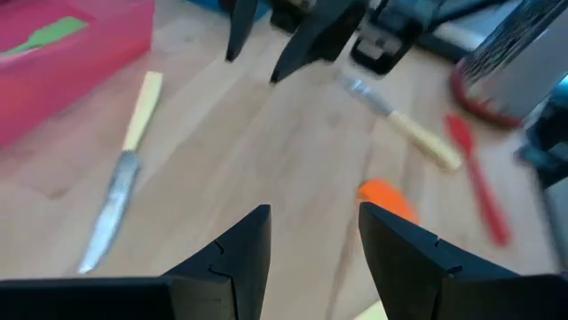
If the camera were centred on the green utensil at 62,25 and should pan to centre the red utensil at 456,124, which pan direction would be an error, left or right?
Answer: left
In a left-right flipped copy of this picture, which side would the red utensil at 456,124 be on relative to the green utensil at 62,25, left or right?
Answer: left
